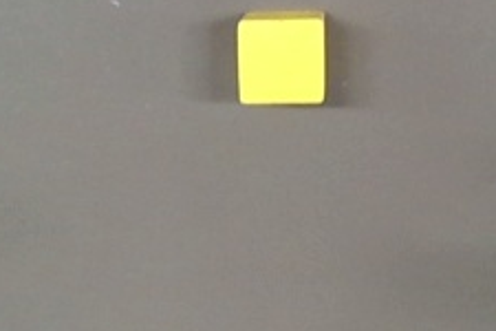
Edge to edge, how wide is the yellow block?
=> around 2.1 in
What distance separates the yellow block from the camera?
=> around 19.3 in
